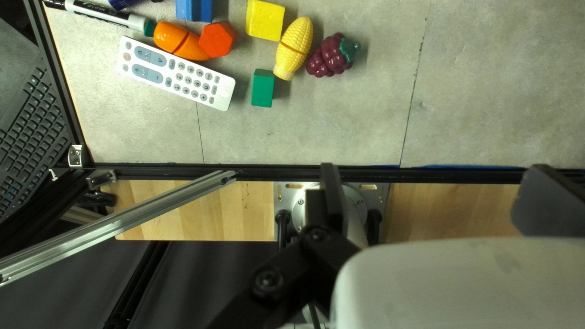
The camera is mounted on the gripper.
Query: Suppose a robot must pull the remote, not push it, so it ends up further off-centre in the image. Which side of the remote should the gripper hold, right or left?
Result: left
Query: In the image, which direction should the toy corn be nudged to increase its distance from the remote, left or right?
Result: right
